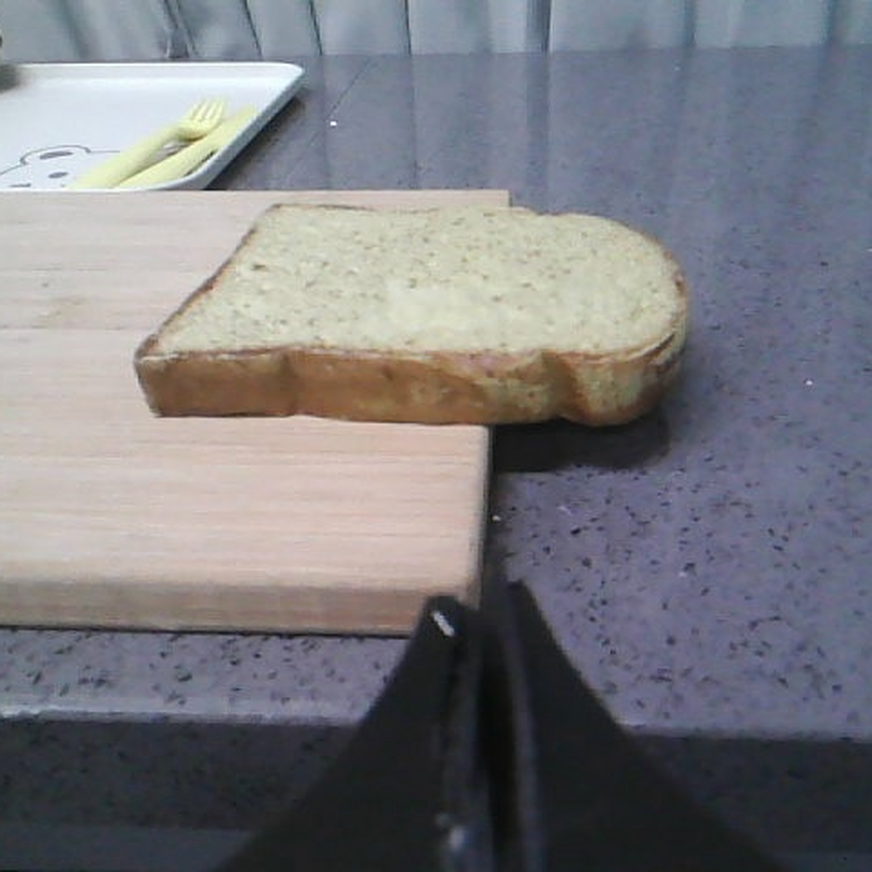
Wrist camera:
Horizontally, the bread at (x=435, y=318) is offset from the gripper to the left.
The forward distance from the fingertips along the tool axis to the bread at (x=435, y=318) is 13.8 centimeters.
